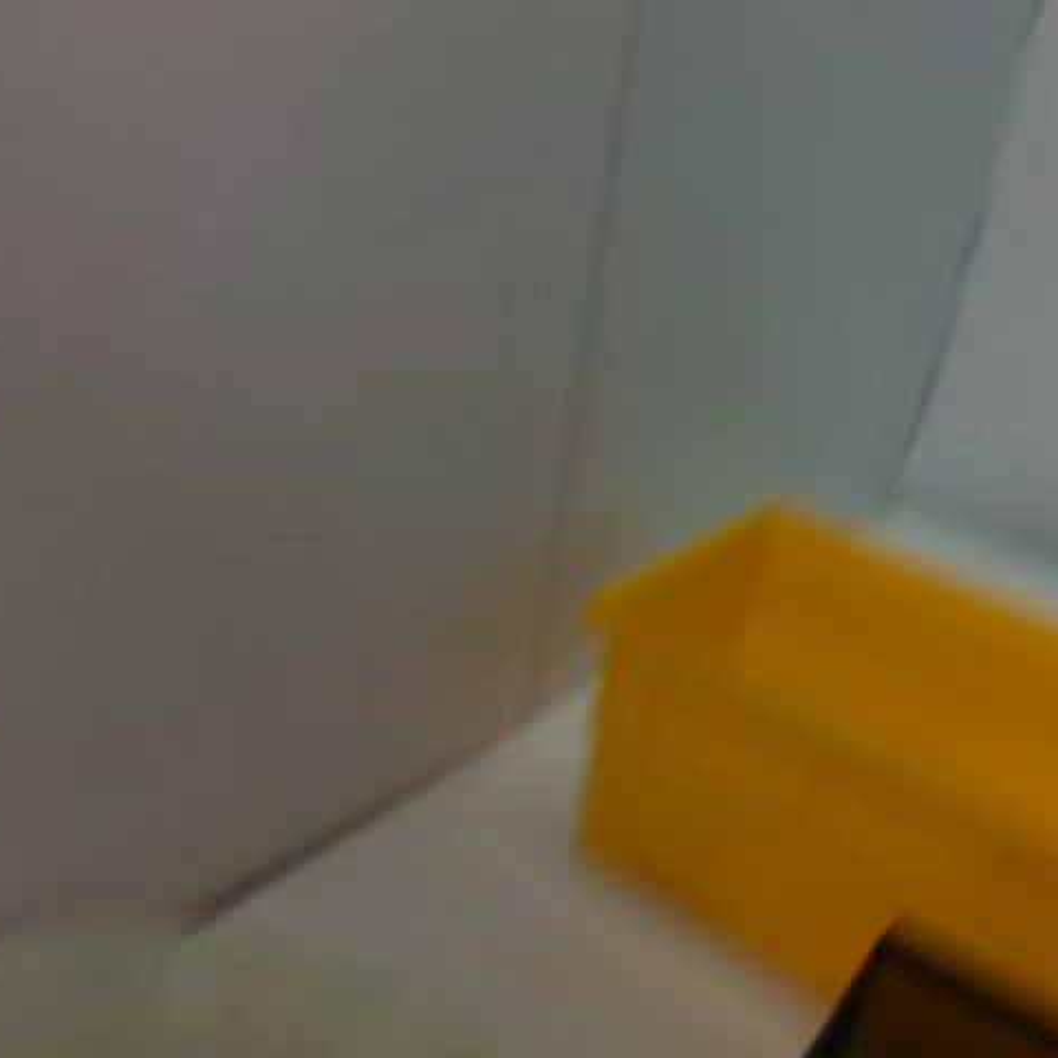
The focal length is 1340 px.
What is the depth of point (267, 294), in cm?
37.8
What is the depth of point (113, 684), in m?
0.39
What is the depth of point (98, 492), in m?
0.36
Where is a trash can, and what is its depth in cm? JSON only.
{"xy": [904, 803], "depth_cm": 42.8}
